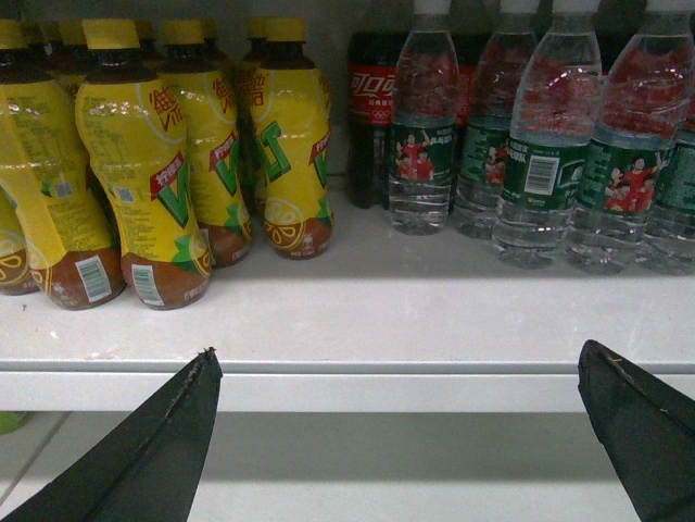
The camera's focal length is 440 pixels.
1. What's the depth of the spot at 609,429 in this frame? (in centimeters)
9.0 centimetres
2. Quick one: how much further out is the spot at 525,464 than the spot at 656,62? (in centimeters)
20.3 centimetres
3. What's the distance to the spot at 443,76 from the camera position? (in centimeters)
39.2 centimetres
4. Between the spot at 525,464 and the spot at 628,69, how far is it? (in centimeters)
42.7 centimetres
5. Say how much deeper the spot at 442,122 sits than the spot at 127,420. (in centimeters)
33.1 centimetres
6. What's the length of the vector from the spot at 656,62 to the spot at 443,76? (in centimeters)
16.2 centimetres
